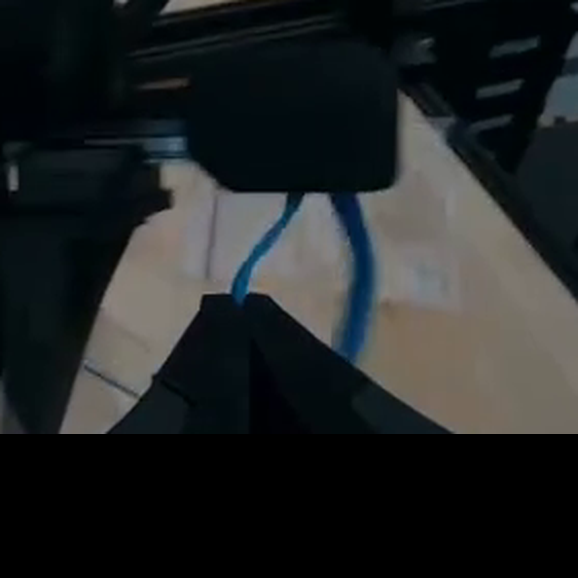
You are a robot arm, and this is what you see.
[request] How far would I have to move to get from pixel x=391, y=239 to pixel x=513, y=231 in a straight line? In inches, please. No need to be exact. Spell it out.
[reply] Three inches.
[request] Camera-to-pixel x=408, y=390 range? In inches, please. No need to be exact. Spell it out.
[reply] Thirteen inches.
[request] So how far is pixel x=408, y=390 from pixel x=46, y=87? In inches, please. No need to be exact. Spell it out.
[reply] Ten inches.
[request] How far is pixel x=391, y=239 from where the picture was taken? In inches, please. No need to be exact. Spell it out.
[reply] Sixteen inches.
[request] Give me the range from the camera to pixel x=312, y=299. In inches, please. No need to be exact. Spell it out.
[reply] Fifteen inches.
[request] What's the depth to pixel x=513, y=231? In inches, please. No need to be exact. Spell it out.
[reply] Sixteen inches.
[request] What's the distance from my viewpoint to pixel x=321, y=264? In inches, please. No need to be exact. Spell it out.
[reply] Fifteen inches.
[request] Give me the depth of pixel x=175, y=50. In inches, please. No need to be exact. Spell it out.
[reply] Twenty-one inches.
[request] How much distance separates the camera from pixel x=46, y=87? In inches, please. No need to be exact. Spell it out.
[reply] Five inches.
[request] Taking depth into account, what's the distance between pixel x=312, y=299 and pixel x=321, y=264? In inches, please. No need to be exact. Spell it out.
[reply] One inch.
